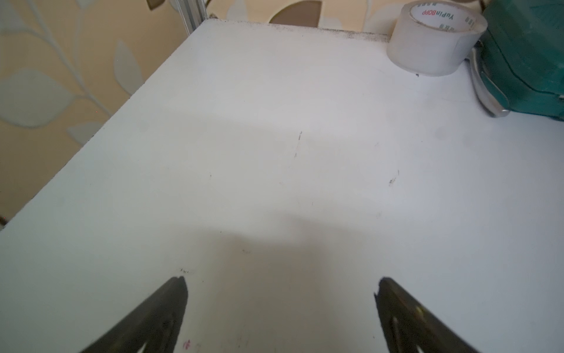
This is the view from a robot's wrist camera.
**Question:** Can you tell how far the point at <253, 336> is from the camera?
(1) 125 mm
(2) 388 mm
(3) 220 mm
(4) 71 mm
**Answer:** (1)

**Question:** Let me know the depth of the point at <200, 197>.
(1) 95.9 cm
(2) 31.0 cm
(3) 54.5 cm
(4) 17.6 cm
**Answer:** (4)

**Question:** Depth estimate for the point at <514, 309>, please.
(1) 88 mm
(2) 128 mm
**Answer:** (2)

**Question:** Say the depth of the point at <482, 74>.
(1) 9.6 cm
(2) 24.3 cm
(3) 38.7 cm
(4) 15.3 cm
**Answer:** (2)

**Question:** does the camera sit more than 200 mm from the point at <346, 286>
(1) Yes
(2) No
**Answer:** (2)

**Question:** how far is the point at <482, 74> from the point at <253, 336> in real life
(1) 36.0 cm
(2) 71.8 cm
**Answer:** (1)

